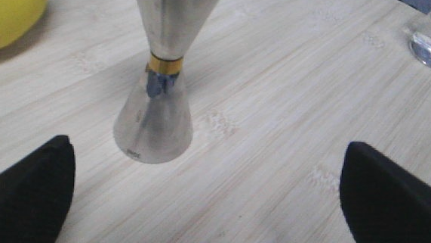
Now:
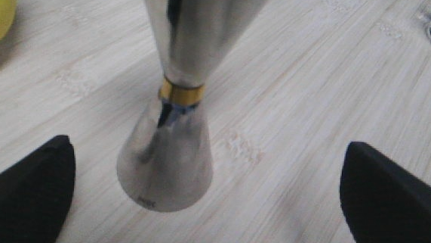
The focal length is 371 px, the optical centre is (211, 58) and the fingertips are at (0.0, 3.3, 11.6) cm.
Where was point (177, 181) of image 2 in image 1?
[158, 137]
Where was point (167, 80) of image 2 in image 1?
[152, 54]
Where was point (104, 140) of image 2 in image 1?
[106, 107]
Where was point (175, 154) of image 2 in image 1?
[157, 114]
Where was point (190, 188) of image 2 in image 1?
[170, 146]
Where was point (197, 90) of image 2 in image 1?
[176, 62]
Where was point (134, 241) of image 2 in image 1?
[119, 182]
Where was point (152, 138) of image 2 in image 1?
[141, 100]
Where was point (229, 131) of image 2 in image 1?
[211, 109]
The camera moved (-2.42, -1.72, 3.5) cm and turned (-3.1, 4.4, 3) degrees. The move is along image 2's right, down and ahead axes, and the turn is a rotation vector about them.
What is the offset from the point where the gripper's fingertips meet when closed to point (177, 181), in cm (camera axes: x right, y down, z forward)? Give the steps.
In image 1: (158, 137)
Lens distortion: small
Without the rotation = (158, 137) rotated by (3.1, -4.4, -3) degrees = (133, 121)
Shift in y = 121 − 181 = -60 px
Pixels from centre = 121 − 58 = 63 px
Depth = (focal length × move down − pixels from centre × move ahead) ÷ shift = (371 × (-1.72) − 63 × 3.5) ÷ (-60) = (-638.12 − 220.5) ÷ (-60) = -858.62 ÷ (-60) = 14.3 cm
Right of the camera = (x − centre x) × depth ÷ focal length = (177 − 211) × 14.3 ÷ 371 = -1.3 cm
Down from the camera = (y − centre y) × depth ÷ focal length = (181 − 58) × 14.3 ÷ 371 = 4.7 cm
From the fingertips = (right, down, depth) − fingertips = (-1.3, 4.7, 14.3) − (0.0, 3.3, 11.6) = (-1.3, 1.4, 2.7) cm
Between the fingers? no
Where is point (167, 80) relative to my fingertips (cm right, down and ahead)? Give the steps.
In image 1: (152, 54)
Lens distortion: small
Without the rotation = (152, 54) rotated by (3.1, -4.4, -3) degrees = (122, 38)
Shift in x = 122 − 167 = -45 px
Pixels from centre = 122 − 211 = -89 px
Depth = (focal length × move right − pixels from centre × move ahead) ÷ shift = (371 × (-2.42) − (-89) × 3.5) ÷ (-45) = (-897.82 − (-311.5)) ÷ (-45) = -586.32 ÷ (-45) = 13.0 cm
Right of the camera = (x − centre x) × depth ÷ focal length = (167 − 211) × 13.0 ÷ 371 = -1.5 cm
Down from the camera = (y − centre y) × depth ÷ focal length = (80 − 58) × 13.0 ÷ 371 = 0.8 cm
From the fingertips = (right, down, depth) − fingertips = (-1.5, 0.8, 13.0) − (0.0, 3.3, 11.6) = (-1.5, -2.5, 1.4) cm
Between the fingers? no
